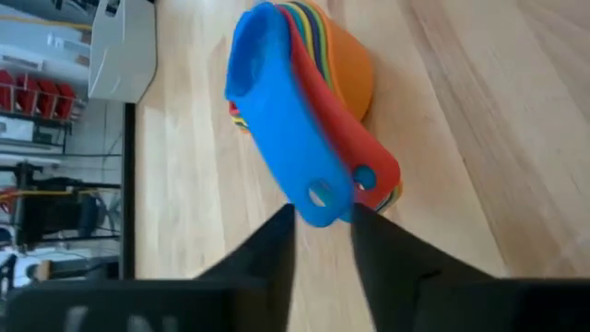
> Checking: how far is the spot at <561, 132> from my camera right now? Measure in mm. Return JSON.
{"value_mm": 119}
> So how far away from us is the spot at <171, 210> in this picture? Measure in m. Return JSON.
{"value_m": 0.412}
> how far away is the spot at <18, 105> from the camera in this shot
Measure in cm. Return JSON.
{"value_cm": 402.0}
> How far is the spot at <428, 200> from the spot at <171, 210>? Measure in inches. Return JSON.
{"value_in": 14.0}
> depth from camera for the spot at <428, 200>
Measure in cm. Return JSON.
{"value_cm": 15.5}
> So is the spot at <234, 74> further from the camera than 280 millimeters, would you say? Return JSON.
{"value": false}
